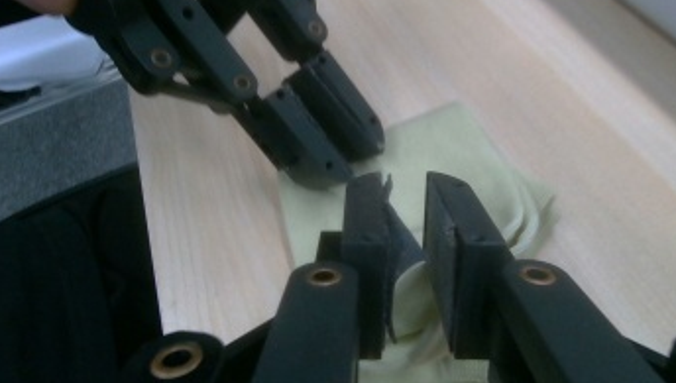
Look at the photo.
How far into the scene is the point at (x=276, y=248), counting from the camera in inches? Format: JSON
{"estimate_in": 6.5}
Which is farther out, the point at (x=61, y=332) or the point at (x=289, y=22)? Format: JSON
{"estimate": "point at (x=61, y=332)"}
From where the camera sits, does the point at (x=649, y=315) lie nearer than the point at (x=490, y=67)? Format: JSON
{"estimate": true}
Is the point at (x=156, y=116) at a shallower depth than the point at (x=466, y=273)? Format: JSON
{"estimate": false}
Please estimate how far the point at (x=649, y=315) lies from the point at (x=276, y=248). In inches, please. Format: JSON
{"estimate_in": 5.1}
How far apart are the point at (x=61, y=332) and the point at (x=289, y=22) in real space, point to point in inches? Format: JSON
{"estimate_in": 8.7}
